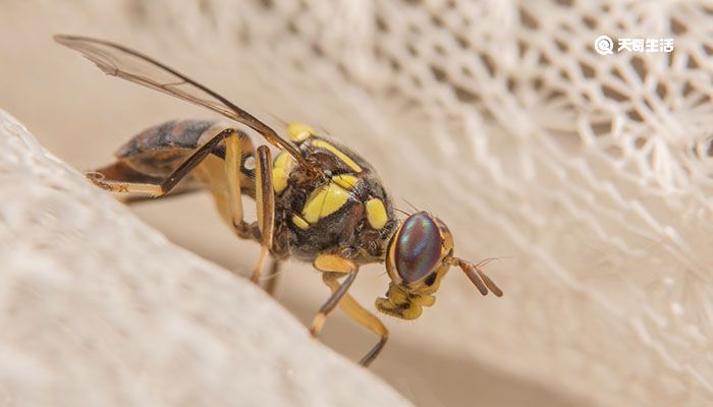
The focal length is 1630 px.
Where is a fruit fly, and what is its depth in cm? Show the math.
Location: (284, 196)
Endpoints: (55, 38), (501, 294)
Span in the image = √((501 − 55)² + (294 − 38)²) = 514 px
Physical span ≈ 1.1 cm
Distance from the camera = focal length × physical span / span in the image = 1630 × 1.1 / 514 = 3.5 cm
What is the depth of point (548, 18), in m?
0.04
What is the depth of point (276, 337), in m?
0.03
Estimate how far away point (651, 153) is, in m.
0.04
